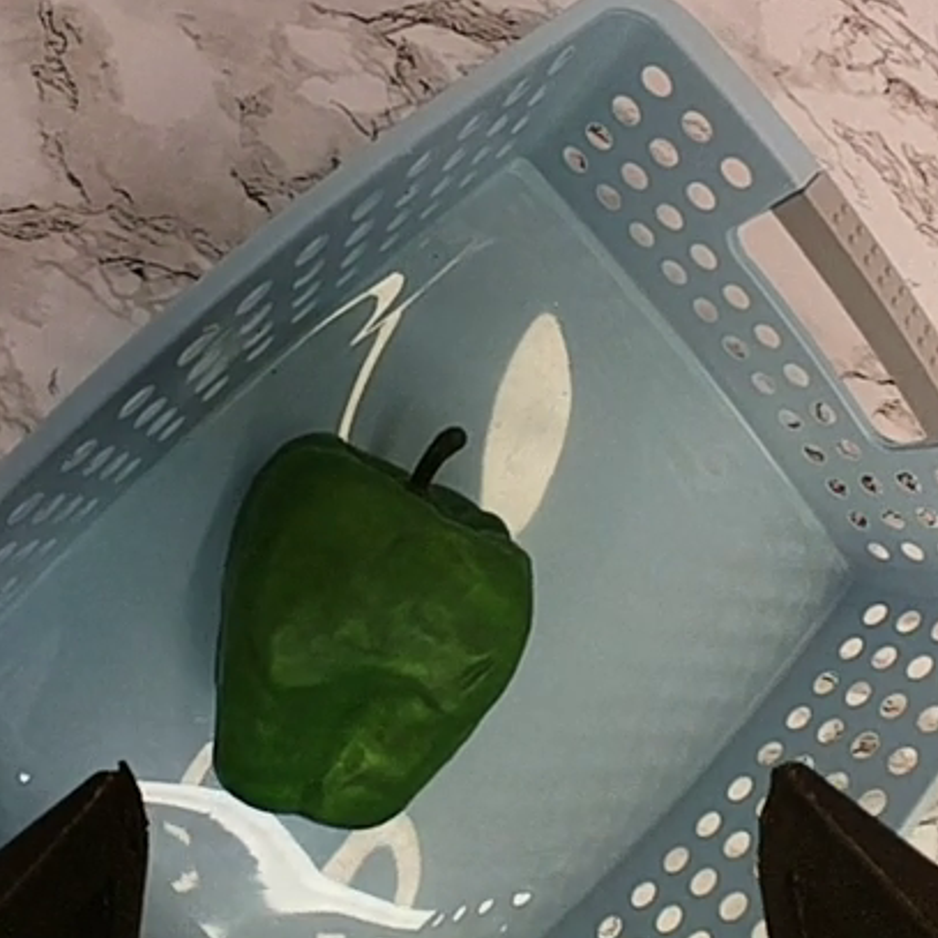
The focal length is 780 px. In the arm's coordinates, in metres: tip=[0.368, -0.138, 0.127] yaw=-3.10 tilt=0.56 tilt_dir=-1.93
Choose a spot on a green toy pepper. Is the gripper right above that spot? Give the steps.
Green toy pepper: at (374, 630)
Spot straight below the gripper: (382, 704)
Error right in the image ≈ -0.001 m
Error up in the image ≈ 0.016 m
Image right, in the arm's axes = (cos(yaw), sin(yaw)) = (cos(-3.10), sin(-3.10)) = (-0.999, -0.042)
Image up, in the arm's axes = (-sin(yaw), cos(yaw)) = (0.042, -0.999)
Move = error right * image right + error up * image up = -0.001 * (-0.999, -0.042) + 0.016 * (0.042, -0.999) = (0.002, -0.016) m
Goal = tip + move = (0.368, -0.138) + (0.002, -0.016) = (0.370, -0.154) m
Length of the move = sqrt(0.002^2 + (-0.016)^2) = 0.016 m
Lined up (within 0.02 m)? 0.016 < 0.02, so yes
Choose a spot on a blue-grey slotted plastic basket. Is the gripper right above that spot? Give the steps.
Blue-grey slotted plastic basket: at (775, 584)
Spot straight below the gripper: (382, 704)
Error right in the image ≈ 0.142 m
Error up in the image ≈ 0.007 m
Image right, in the arm's axes = (cos(yaw), sin(yaw)) = (cos(-3.10), sin(-3.10)) = (-0.999, -0.042)
Image up, in the arm's axes = (-sin(yaw), cos(yaw)) = (0.042, -0.999)
Move = error right * image right + error up * image up = 0.142 * (-0.999, -0.042) + 0.007 * (0.042, -0.999) = (-0.142, -0.013) m
Goal = tip + move = (0.368, -0.138) + (-0.142, -0.013) = (0.226, -0.151) m
Length of the move = sqrt((-0.142)^2 + (-0.013)^2) = 0.143 m
Lined up (within 0.02 m)? 0.143 >= 0.02, so no
